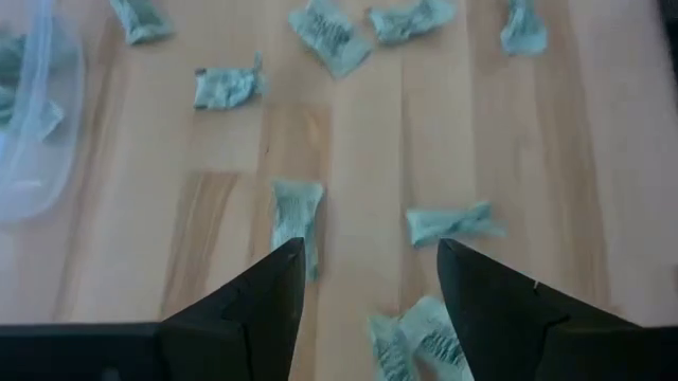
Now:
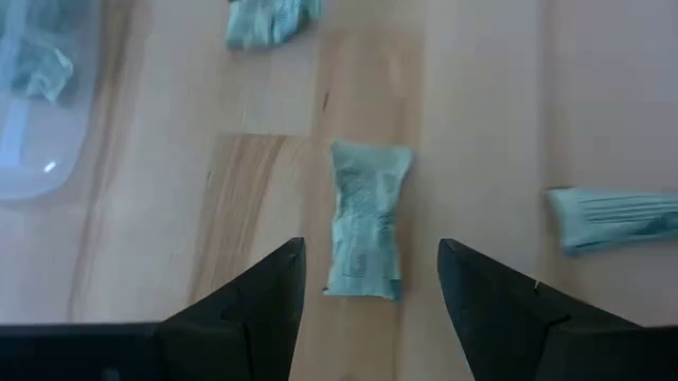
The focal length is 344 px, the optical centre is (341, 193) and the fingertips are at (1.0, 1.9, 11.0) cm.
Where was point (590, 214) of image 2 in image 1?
[424, 223]
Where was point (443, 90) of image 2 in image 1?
[343, 146]
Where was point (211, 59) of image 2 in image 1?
[180, 115]
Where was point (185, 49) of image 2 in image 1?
[159, 106]
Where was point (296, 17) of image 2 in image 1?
[247, 91]
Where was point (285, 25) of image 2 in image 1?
[238, 96]
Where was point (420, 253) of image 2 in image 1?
[328, 250]
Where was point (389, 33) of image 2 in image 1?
[309, 105]
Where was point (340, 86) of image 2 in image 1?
[277, 141]
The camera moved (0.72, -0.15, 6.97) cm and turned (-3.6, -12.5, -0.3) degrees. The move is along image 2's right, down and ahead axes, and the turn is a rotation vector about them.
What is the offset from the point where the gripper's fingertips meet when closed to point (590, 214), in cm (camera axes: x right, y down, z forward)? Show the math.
Same point in image 1: (424, 223)
Lens distortion: small
With the camera's turn undone = (424, 223) rotated by (3.6, 12.5, 0.3) degrees = (509, 203)
Disparity in x = 509 - 590 = -81 px
Pixels from centre = 509 - 341 = 168 px
Depth = (focal length * move right - pixels from centre * move ahead) / disparity = (344 * 0.72 - 168 * 6.97) / (-81) = (247.68 - 1170.96) / (-81) = -923.28 / (-81) = 11.4 cm
Right of the camera = (x - centre x) * depth / focal length = (590 - 341) * 11.4 / 344 = 8.3 cm
Down from the camera = (y - centre y) * depth / focal length = (214 - 193) * 11.4 / 344 = 0.7 cm
Offset = (right, down, depth) - fingertips = (8.3, 0.7, 11.4) - (1.0, 1.9, 11.0) = (7.3, -1.2, 0.4) cm
Would closing now pinch that exact spot? no
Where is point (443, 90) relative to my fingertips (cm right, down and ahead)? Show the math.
Same point in image 1: (343, 146)
Lens distortion: small
With the camera's turn undone = (343, 146) rotated by (3.6, 12.5, 0.3) degrees = (420, 122)
Disparity in y = 122 - 90 = 32 px
Pixels from centre = 122 - 193 = -71 px
Depth = (focal length * move down - pixels from centre * move ahead) / disparity = (344 * (-0.15) - (-71) * 6.97) / 32 = (-51.6 - (-494.87)) / 32 = 443.27 / 32 = 13.9 cm
Right of the camera = (x - centre x) * depth / focal length = (443 - 341) * 13.9 / 344 = 4.1 cm
Down from the camera = (y - centre y) * depth / focal length = (90 - 193) * 13.9 / 344 = -4.2 cm
Offset = (right, down, depth) - fingertips = (4.1, -4.2, 13.9) - (1.0, 1.9, 11.0) = (3.1, -6.1, 2.9) cm
Would closing now pinch that exact spot? no
